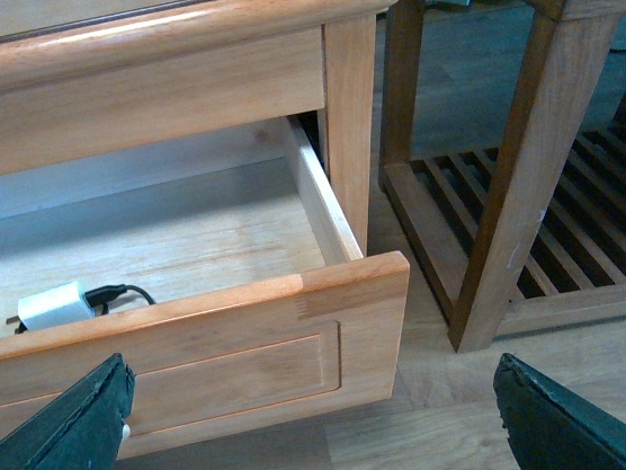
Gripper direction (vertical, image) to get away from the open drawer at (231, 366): up.
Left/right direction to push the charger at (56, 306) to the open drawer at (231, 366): right.
